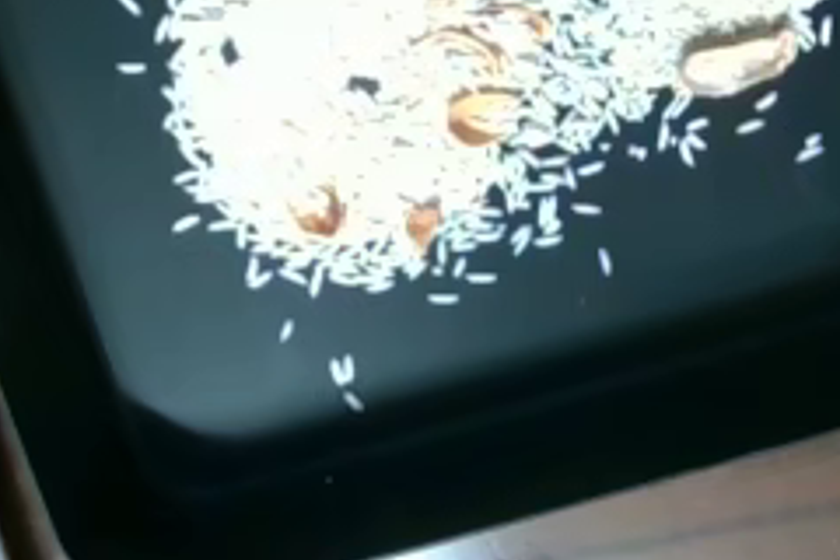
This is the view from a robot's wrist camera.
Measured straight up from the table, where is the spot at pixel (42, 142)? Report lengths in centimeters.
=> 0.0 centimeters
